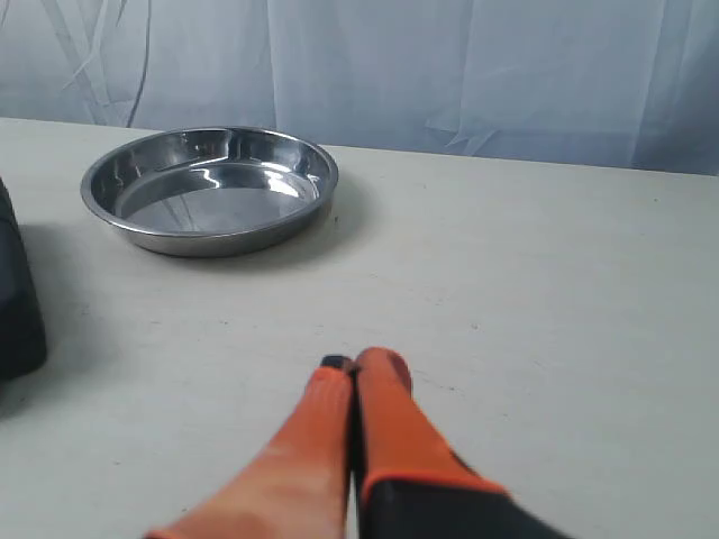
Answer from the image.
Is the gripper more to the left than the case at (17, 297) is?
no
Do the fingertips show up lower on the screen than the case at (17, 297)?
Yes.
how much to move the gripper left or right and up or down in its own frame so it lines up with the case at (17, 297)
Move the gripper 20.4 cm left and 7.6 cm down.
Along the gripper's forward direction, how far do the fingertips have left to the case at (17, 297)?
Around 20.9 cm forward.
